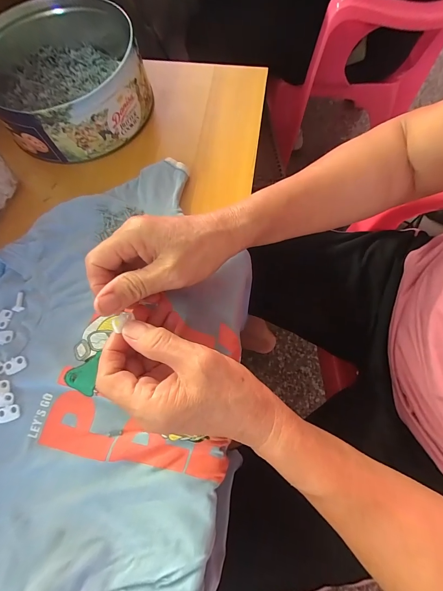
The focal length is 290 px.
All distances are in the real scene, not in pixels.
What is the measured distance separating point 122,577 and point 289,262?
343mm

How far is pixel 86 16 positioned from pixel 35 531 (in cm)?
57.0

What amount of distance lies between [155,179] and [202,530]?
1.081 feet

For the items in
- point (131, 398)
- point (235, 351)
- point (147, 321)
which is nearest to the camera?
point (131, 398)

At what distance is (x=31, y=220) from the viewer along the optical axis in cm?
35.2

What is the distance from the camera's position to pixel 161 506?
0.778ft

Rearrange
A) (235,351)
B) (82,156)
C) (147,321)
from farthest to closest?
(82,156) → (235,351) → (147,321)

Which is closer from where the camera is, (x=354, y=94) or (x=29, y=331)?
(x=29, y=331)

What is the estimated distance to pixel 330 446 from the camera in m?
0.239

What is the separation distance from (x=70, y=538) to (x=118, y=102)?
40.3 centimetres

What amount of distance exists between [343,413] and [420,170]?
315 millimetres

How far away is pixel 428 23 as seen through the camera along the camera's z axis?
513 mm

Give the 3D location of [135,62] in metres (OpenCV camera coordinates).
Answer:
(-0.097, -0.264, 0.318)

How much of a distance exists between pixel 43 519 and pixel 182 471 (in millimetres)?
110

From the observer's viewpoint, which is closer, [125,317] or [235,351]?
[125,317]

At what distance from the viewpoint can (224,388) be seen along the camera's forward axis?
7.97 inches

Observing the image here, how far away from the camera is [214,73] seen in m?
0.395

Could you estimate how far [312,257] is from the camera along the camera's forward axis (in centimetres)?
39.0

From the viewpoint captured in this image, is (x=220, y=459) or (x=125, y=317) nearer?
(x=125, y=317)

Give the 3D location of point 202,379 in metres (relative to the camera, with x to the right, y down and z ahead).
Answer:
(-0.013, 0.055, 0.198)

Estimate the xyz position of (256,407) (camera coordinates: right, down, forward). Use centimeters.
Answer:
(2.4, 7.6, 20.8)

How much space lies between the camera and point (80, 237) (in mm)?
310

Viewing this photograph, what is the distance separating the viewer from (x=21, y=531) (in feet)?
0.758
